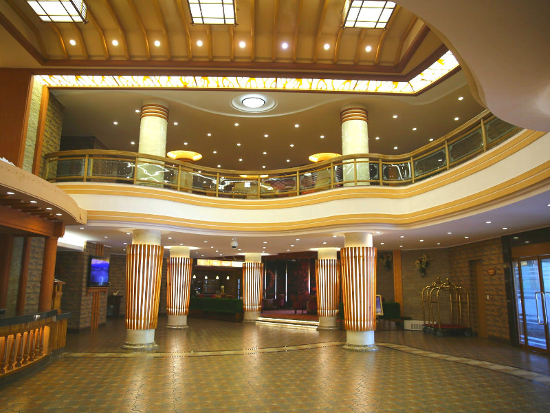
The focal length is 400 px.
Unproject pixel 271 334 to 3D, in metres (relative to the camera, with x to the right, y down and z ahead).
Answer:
(-0.11, 4.47, 14.12)

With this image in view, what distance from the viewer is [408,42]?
11.1 m

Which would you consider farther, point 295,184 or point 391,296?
point 391,296

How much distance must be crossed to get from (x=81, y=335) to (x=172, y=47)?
9.46 metres

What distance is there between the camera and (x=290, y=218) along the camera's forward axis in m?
11.8

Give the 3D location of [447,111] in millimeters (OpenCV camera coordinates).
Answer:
(6115, -3356, 14351)

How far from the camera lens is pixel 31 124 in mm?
11153

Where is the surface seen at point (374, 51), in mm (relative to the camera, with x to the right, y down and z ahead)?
(2833, -4402, 11510)

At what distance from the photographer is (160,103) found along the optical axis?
534 inches

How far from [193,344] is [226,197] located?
4.38 metres

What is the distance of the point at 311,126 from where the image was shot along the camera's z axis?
15967 mm

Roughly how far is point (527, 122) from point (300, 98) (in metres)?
9.92

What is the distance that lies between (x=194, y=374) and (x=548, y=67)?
7.29 m

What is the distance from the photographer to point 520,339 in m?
11.4

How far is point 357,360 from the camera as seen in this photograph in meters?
9.41

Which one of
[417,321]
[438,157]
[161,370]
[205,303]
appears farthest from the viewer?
[205,303]

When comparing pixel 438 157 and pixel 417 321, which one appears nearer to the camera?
pixel 438 157

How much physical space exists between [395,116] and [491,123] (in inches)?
282

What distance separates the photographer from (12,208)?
24.7 feet

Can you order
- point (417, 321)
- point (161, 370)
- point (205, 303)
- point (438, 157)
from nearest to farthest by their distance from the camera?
point (161, 370) → point (438, 157) → point (417, 321) → point (205, 303)

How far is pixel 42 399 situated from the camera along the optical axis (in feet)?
19.7

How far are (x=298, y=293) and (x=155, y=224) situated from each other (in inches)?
618
